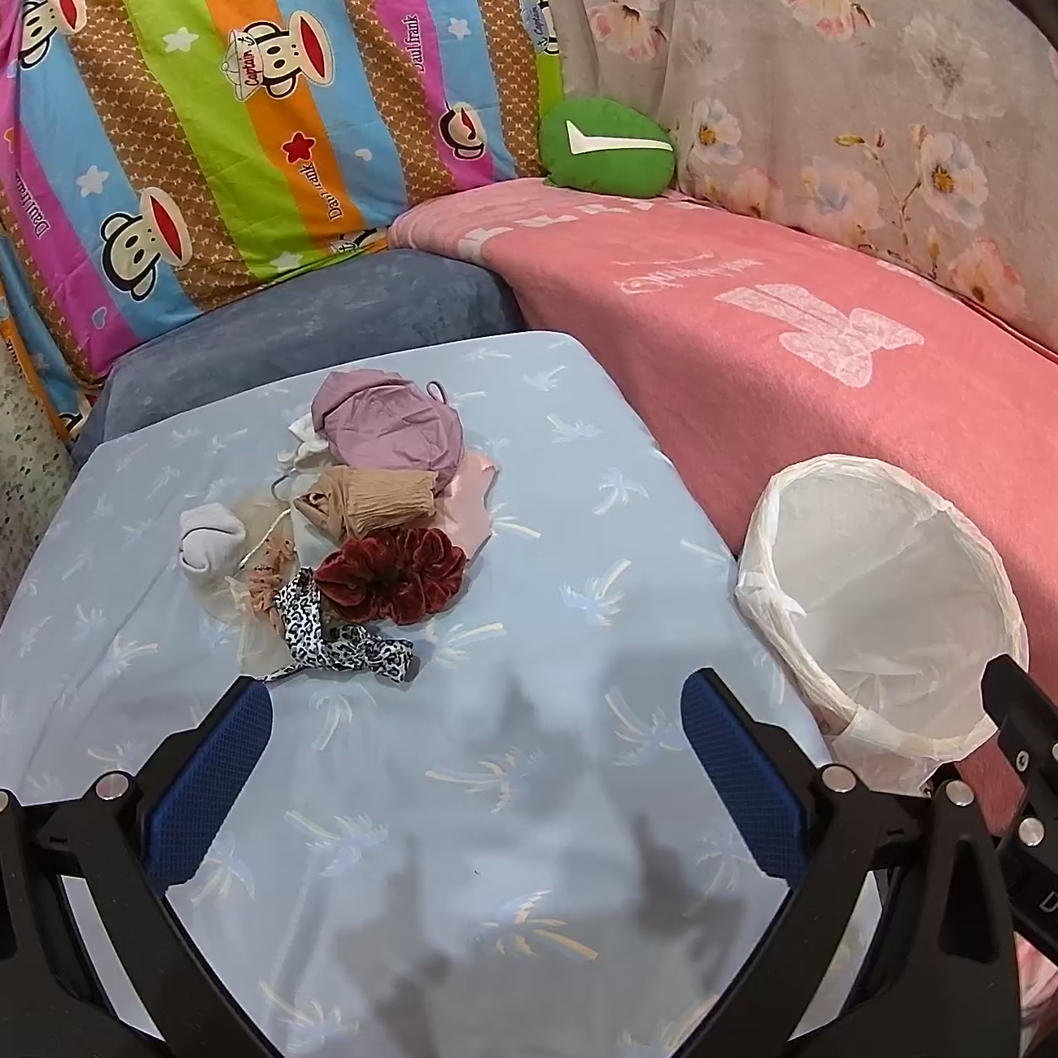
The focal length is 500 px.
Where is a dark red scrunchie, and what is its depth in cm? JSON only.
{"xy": [395, 574], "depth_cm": 29.0}
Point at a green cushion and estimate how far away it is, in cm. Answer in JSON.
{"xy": [609, 149], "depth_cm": 93.8}
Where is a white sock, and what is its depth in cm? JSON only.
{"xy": [212, 538], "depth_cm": 31.8}
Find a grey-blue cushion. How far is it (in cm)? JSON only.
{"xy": [320, 326], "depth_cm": 71.6}
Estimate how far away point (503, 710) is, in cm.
25.5
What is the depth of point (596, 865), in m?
0.19
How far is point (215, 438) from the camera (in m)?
0.49
